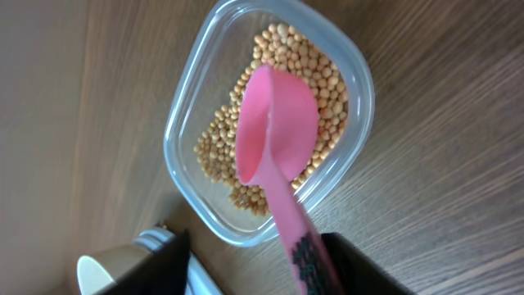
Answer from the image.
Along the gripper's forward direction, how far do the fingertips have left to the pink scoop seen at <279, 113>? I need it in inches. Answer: Approx. 2.2 in.
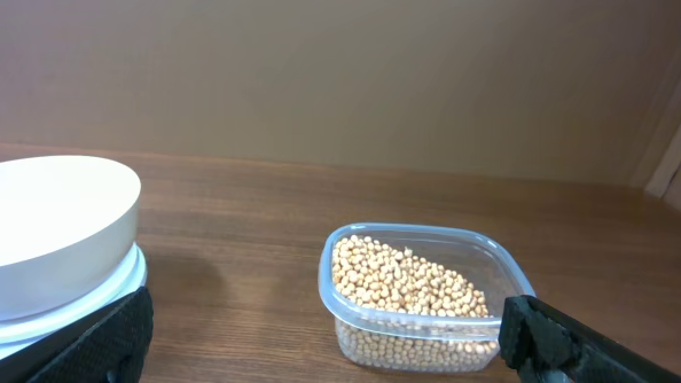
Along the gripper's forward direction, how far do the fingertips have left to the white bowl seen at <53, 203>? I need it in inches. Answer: Approx. 9.2 in.
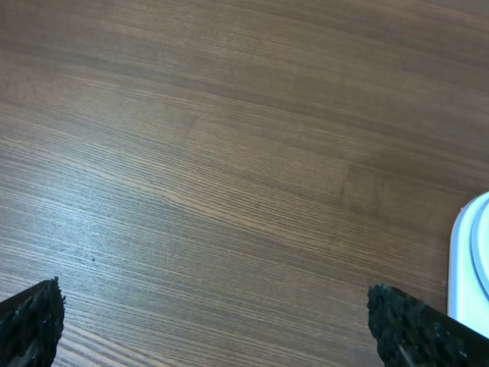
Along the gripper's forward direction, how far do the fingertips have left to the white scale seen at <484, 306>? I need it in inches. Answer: Approx. 4.9 in.
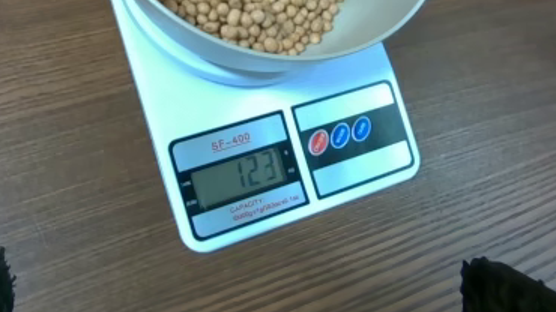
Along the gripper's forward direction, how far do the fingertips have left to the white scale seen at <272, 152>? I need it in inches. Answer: Approx. 6.5 in.
